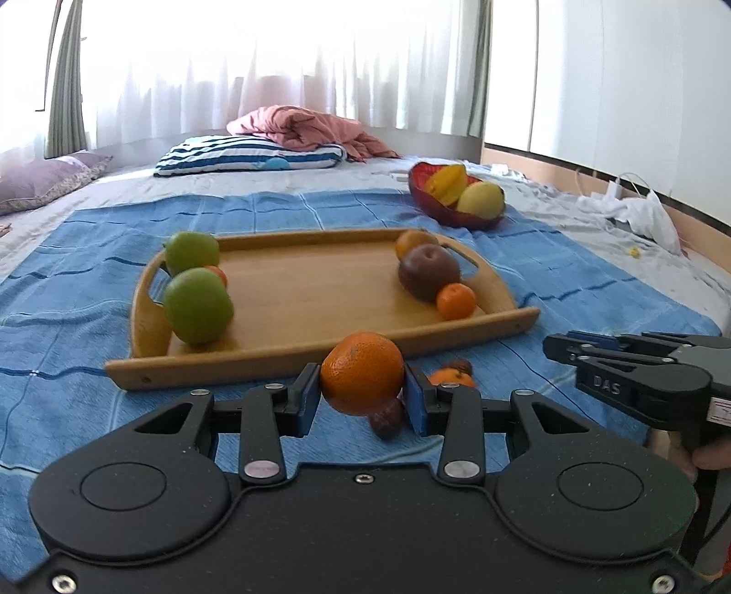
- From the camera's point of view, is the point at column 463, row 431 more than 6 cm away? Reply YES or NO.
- YES
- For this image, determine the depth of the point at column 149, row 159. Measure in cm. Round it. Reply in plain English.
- From the viewpoint of this photo, the point at column 149, row 159 is 139 cm away.
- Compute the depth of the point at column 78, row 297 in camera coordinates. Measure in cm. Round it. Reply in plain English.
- From the viewpoint of this photo, the point at column 78, row 297 is 30 cm away.
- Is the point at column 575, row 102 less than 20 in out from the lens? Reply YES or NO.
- NO
